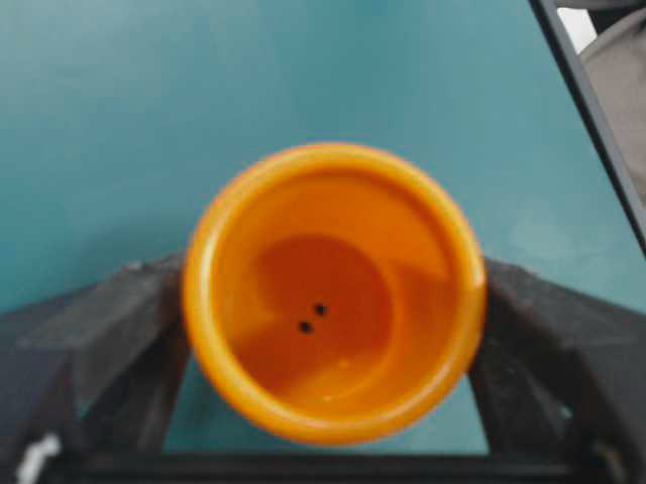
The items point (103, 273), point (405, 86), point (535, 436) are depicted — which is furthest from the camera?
point (405, 86)

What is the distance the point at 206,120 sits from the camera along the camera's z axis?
0.674 ft

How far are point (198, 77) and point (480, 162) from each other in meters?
0.10

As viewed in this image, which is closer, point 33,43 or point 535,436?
point 535,436

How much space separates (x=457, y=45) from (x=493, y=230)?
0.07 metres

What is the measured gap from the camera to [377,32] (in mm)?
229

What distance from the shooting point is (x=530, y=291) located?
0.11 metres

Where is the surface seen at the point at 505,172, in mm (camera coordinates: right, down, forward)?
(68, -23, 226)

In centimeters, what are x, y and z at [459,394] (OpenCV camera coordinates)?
(4.6, 4.9, 20.0)

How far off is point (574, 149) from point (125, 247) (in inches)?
6.41

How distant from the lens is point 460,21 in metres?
0.24

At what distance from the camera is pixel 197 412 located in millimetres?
182

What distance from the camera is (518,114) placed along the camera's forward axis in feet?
0.77

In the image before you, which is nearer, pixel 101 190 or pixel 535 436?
pixel 535 436

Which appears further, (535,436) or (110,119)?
(110,119)

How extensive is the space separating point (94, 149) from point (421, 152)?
106mm

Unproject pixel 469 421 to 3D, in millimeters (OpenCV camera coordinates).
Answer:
(49, 57, 199)

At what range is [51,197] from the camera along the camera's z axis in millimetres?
187

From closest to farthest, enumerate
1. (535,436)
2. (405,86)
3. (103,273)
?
(535,436)
(103,273)
(405,86)

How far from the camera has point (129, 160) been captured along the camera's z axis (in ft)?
0.64

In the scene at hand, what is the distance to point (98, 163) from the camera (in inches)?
7.61

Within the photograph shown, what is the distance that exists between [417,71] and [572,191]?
0.07 m

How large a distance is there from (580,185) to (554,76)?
0.04 m
